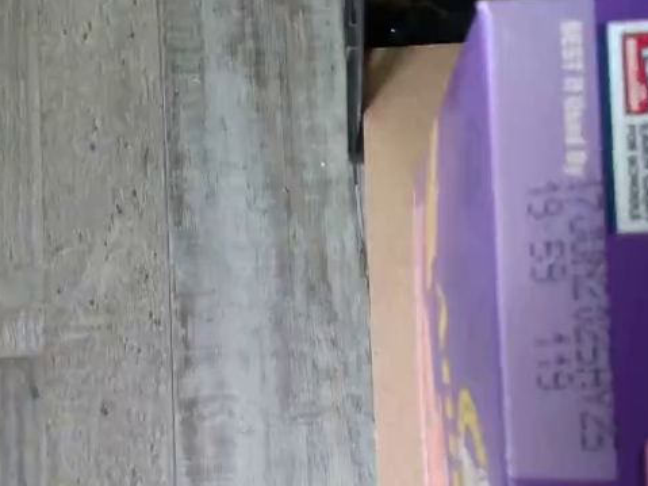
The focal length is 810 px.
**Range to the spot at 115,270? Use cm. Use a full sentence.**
The estimated depth of the spot at 115,270 from the camera is 37.3 cm.

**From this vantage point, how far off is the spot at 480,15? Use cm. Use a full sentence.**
The depth of the spot at 480,15 is 9.8 cm.

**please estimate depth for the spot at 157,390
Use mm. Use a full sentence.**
The spot at 157,390 lies at roughly 369 mm from the camera.

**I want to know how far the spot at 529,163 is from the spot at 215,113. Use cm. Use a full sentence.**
The spot at 529,163 and the spot at 215,113 are 29.5 cm apart.

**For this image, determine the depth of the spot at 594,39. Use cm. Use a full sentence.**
The distance between the lens and the spot at 594,39 is 9.5 cm.

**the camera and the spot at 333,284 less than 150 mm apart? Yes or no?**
No

